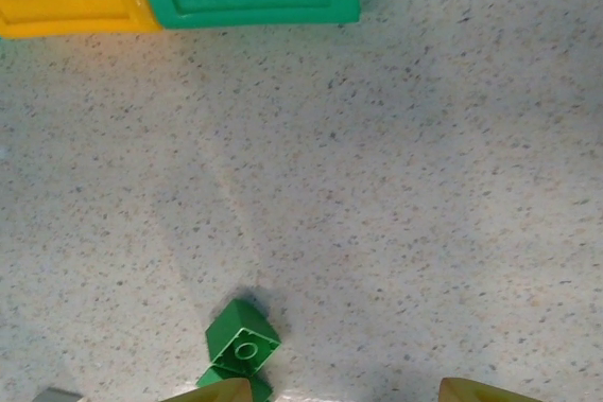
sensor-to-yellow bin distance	25.5 cm
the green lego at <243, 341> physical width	4.2 cm
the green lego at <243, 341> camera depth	24.8 cm
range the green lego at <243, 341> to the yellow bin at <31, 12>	24.2 cm
